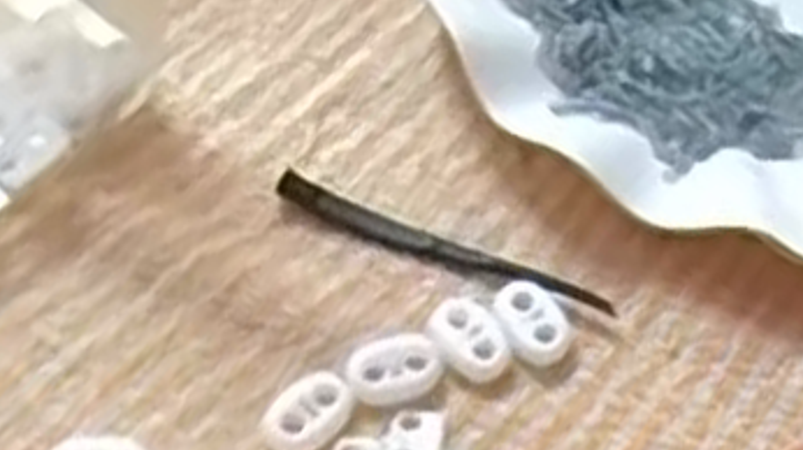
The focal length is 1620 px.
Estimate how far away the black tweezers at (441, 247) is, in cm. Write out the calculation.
Edge pixels: (277, 179), (617, 316)
True size across the view ~ 9.2 cm
Size in the image = sqrt((617 - 277)**2 + (316 - 179)**2) = 367 px
Distance from the camera = focal length * true size / size in the image = 1620 * 9.2 / 367 = 40.6 cm
